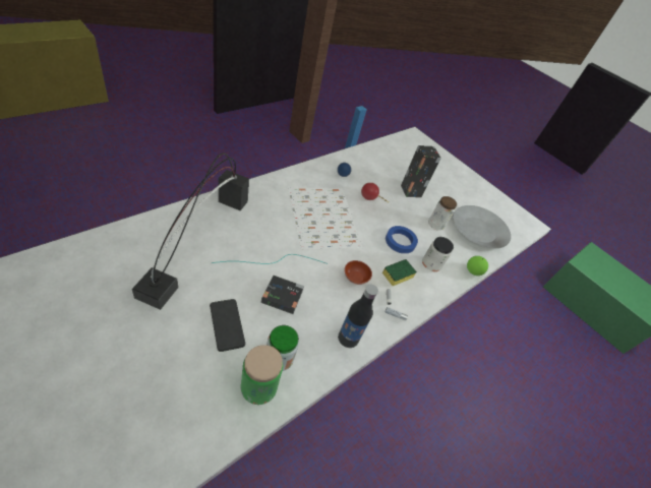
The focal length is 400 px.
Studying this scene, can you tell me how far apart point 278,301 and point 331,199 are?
1.668 feet

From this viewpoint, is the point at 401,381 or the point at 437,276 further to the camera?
the point at 401,381

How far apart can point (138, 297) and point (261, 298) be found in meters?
0.315

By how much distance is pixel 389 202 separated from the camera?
1525 millimetres

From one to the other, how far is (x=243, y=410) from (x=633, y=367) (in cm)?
213.5

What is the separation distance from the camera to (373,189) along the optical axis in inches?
57.68

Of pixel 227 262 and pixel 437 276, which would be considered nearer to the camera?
pixel 227 262

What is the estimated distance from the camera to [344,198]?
4.884 ft

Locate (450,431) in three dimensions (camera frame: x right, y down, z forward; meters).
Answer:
(0.515, 0.776, 1.659)

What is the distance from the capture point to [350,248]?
1326mm

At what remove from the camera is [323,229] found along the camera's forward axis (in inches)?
53.59

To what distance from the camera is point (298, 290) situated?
114.3 centimetres

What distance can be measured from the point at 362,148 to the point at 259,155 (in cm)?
109.8

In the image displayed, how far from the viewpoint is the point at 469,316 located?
6.837ft

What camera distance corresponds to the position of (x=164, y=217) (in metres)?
1.258

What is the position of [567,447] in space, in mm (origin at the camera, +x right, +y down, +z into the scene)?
(1031, 871, 1713)

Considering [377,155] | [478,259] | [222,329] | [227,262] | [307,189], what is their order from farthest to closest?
[377,155] > [307,189] > [478,259] > [227,262] > [222,329]

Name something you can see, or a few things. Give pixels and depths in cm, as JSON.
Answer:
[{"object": "box", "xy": [282, 294], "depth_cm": 112.3}, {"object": "jar", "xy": [285, 344], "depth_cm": 93.2}, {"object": "plate", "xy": [482, 227], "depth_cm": 153.2}]
